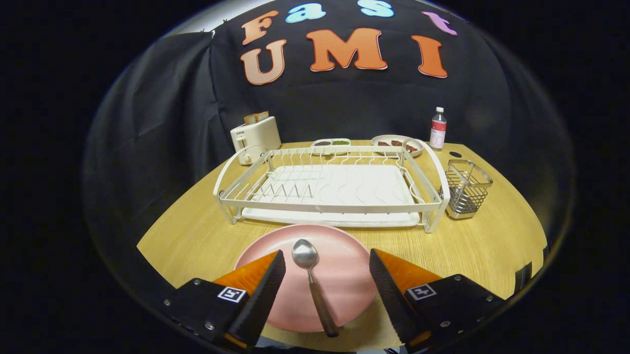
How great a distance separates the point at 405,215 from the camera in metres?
0.258

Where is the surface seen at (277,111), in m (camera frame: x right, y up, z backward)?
(-0.203, 0.395, -0.816)

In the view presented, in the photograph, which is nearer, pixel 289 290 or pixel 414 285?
pixel 414 285

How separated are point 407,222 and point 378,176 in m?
0.176

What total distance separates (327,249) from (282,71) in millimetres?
876

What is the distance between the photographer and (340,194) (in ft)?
1.152

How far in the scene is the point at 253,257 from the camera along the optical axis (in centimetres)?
21.8

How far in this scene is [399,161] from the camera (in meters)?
0.454

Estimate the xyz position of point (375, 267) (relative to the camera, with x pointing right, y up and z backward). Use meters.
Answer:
(0.049, -0.086, -0.115)

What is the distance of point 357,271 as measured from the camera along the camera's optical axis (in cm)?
18.5

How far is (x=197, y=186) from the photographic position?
1.814 feet

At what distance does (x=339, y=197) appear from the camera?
1.126 ft

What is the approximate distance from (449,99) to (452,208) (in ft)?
2.249

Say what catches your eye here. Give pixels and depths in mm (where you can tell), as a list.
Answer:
- white dish rack (330, 191): 370 mm
- metal spoon (313, 281): 182 mm
- pink plate (341, 266): 199 mm
- bottle (438, 128): 475 mm
- white toaster (254, 139): 535 mm
- wire cutlery basket (466, 188)

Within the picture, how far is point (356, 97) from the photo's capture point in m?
0.676

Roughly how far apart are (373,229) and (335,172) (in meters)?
0.226

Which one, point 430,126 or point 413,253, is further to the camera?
point 430,126

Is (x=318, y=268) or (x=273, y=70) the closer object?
(x=318, y=268)
